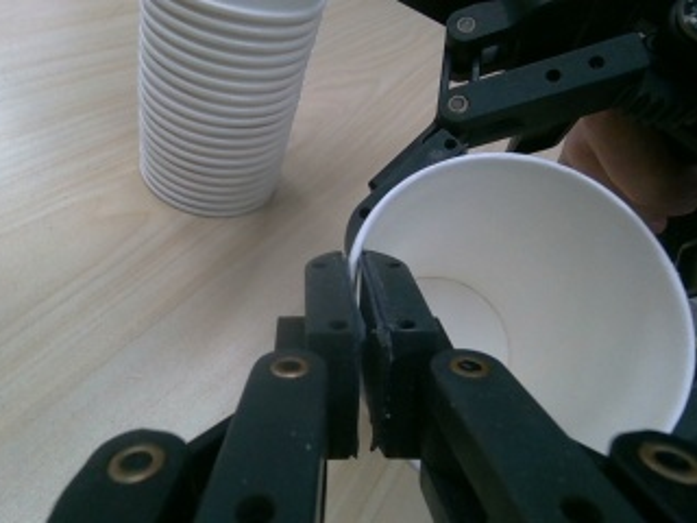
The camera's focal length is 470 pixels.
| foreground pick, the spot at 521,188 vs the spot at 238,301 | spot at 521,188 |
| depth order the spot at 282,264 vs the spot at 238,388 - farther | spot at 282,264 |
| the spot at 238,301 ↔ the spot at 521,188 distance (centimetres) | 13.5 |
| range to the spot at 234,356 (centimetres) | 18.6 |
